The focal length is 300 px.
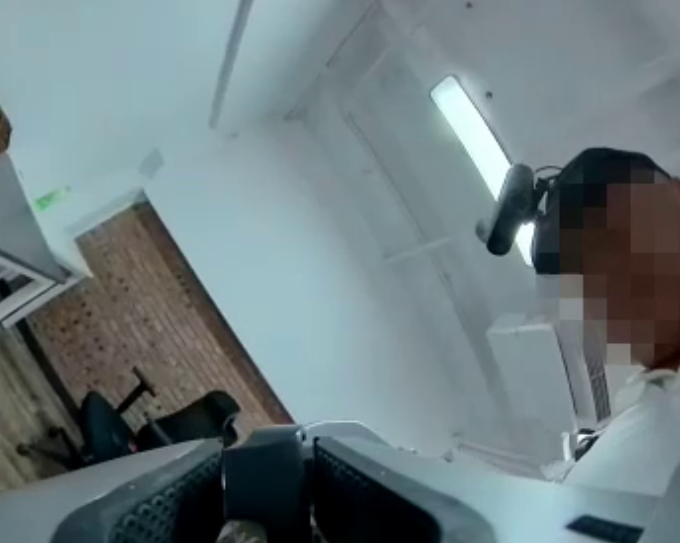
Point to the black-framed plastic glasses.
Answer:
(267, 486)

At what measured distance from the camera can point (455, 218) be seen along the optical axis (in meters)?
2.524

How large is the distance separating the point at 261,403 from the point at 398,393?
1365 millimetres

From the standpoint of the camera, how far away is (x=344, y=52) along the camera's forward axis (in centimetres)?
220.1

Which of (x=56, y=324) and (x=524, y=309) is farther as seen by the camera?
(x=524, y=309)

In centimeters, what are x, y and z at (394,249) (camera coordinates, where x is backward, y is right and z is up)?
(-301.4, 53.7, 21.5)

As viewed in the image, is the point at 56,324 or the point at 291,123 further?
the point at 291,123

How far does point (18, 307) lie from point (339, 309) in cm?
232.5

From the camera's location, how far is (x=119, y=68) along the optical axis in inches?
42.33

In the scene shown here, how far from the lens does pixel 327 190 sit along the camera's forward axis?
2.872m

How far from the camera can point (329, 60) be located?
7.395 ft

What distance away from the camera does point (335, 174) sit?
296.6cm

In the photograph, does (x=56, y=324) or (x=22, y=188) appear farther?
(x=56, y=324)

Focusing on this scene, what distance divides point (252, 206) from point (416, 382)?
2.365 meters

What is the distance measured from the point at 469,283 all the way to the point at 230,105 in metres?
2.496

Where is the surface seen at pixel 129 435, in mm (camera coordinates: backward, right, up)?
(-1350, -1233, -1000)

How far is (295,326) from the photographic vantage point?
244.9cm

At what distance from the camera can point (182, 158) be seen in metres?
2.205
